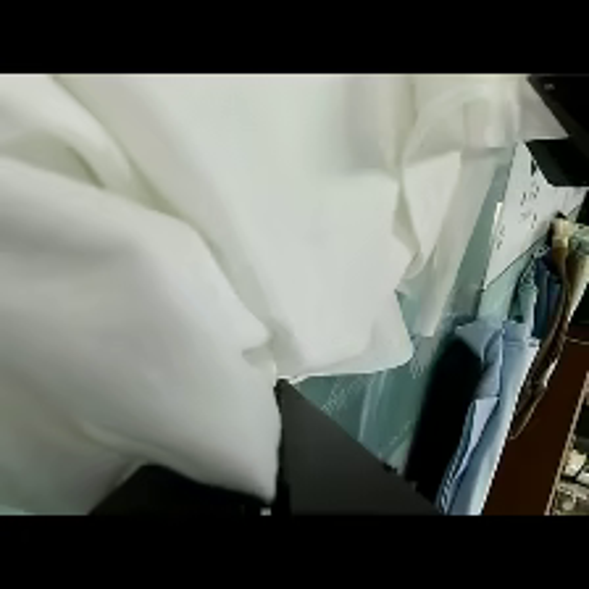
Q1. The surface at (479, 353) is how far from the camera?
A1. It's roughly 0.661 m from the lens.

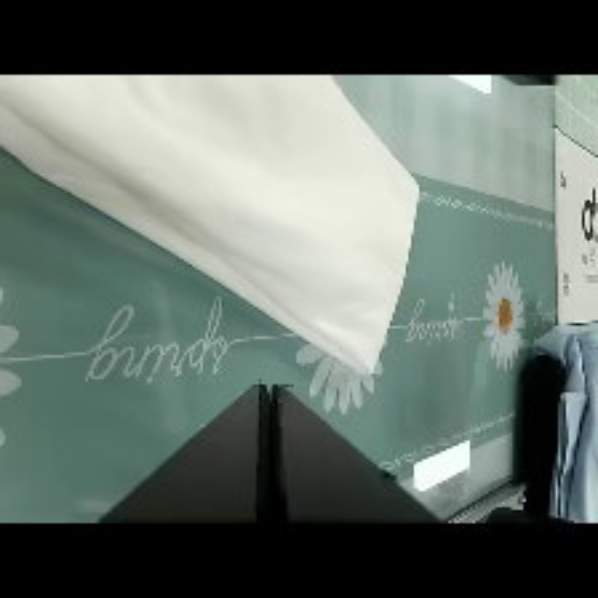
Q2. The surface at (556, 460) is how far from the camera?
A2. It's roughly 0.715 m from the lens.

